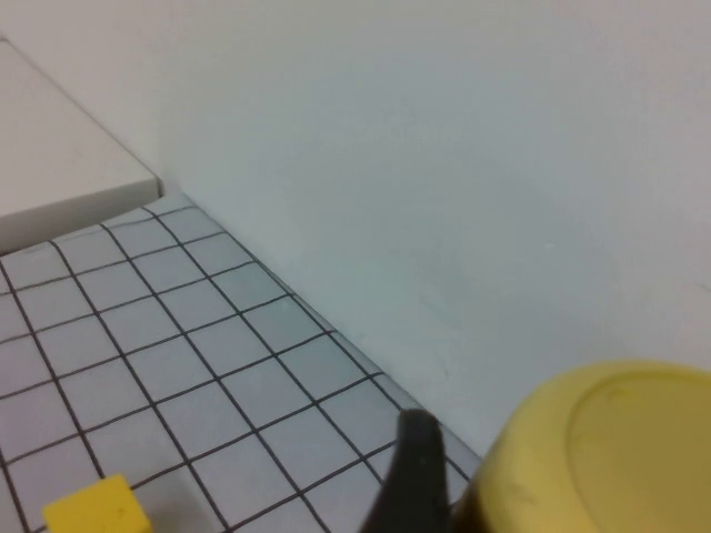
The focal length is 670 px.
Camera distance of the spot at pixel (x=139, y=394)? Around 39.4 centimetres.
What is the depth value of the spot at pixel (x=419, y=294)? The camera is 35.8 centimetres from the spot at pixel (x=419, y=294).
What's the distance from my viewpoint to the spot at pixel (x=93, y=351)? Maybe 42.2 centimetres.
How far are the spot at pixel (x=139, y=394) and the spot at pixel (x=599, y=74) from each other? Close to 29.7 centimetres.
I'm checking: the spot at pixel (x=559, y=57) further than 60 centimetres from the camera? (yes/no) no
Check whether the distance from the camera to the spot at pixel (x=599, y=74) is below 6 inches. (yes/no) no
